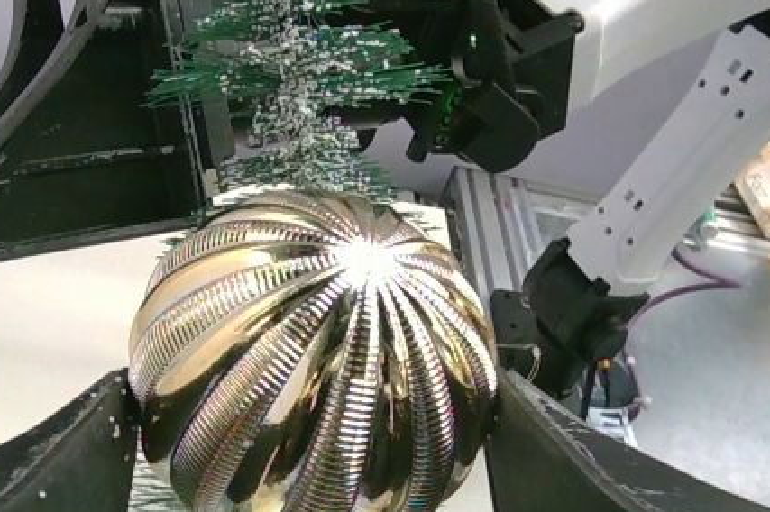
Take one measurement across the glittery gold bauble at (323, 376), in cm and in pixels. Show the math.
Actual span ≈ 7.1 cm
Edges: (130, 376), (495, 376)
Span in the image = 495 - 130 = 365 px
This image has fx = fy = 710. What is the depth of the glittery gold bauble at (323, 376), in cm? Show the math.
Distance from the camera = focal length × actual span / span in the image = 710 × 7.1 / 365 = 13.8 cm
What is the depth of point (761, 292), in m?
0.836
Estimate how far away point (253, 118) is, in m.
0.196
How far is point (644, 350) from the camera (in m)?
0.722
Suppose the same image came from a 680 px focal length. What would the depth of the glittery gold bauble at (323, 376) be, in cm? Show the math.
Distance from the camera = focal length × actual span / span in the image = 680 × 7.1 / 365 = 13.2 cm
